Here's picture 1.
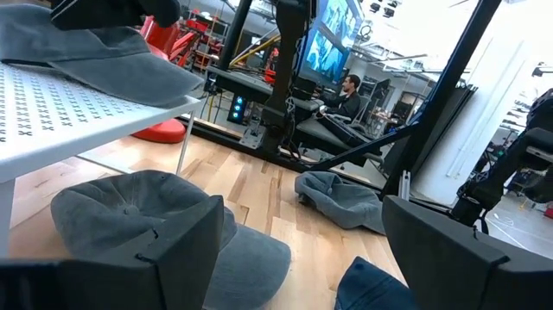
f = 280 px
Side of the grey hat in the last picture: left.
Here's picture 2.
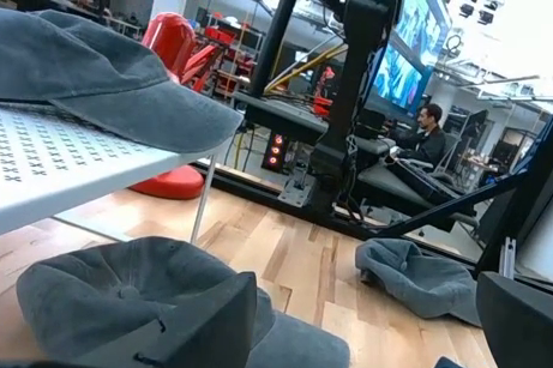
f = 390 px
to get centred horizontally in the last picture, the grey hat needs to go right.
